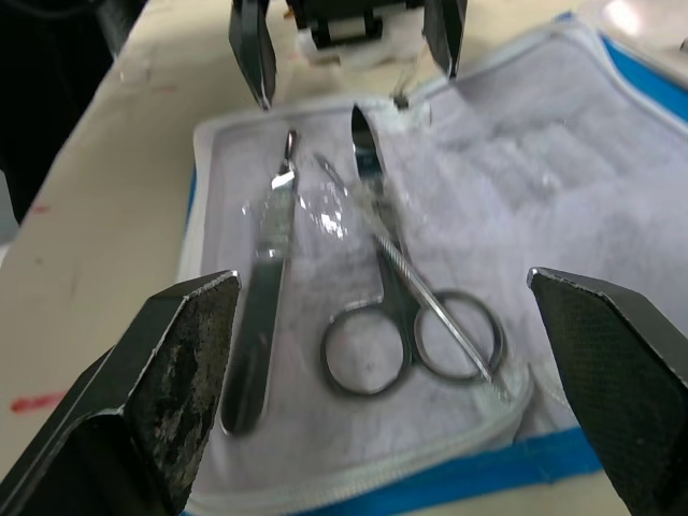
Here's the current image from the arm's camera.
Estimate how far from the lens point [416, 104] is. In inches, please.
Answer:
7.3 in
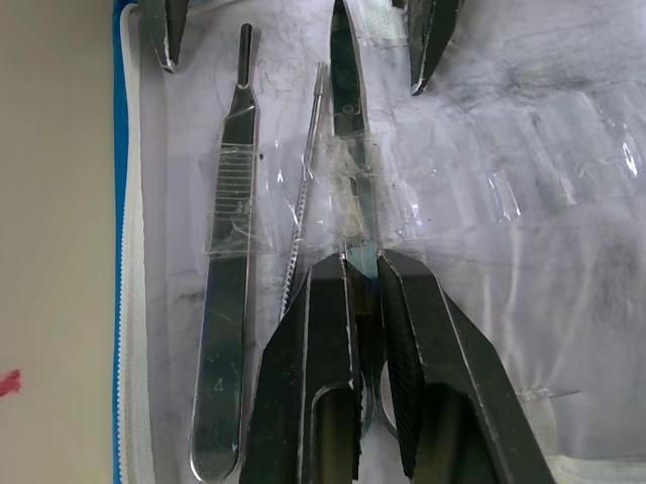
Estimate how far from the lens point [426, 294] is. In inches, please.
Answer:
3.2 in
